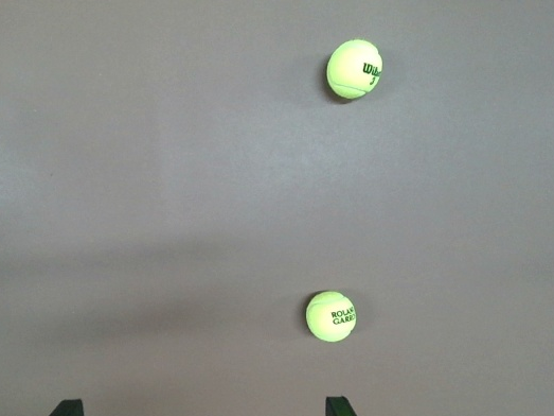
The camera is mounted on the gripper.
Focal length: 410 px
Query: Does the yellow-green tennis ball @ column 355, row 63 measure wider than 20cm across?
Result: Nope
